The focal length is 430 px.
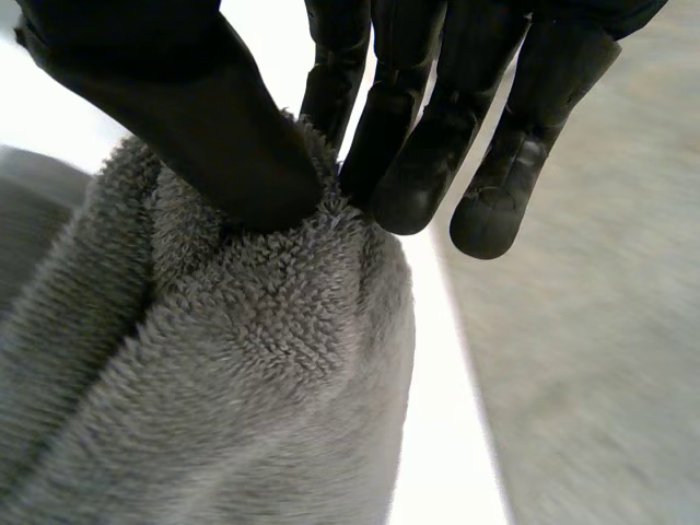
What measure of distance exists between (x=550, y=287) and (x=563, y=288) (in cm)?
1.8

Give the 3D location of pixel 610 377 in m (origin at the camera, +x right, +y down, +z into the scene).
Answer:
(0.352, 0.158, 0.568)

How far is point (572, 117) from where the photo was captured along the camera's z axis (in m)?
0.726

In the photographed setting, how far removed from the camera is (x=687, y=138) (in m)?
0.619

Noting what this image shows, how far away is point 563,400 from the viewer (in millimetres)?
587

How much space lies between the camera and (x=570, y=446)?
565 mm

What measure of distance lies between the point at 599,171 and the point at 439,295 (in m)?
0.318

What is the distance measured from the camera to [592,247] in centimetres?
63.7

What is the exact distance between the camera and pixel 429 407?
48.6cm

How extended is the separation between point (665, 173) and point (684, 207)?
5.9cm

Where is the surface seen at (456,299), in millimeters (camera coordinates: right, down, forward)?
(186, 68, 725)

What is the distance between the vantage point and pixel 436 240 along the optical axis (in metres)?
0.784

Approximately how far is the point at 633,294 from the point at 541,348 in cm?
14.2

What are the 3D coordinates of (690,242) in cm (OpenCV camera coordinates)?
(46.2, -2.2, 57.2)

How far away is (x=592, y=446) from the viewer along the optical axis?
1.814 feet

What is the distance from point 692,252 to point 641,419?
23.2 centimetres

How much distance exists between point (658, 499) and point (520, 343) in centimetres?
23.6

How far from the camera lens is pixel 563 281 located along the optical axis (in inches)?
25.31
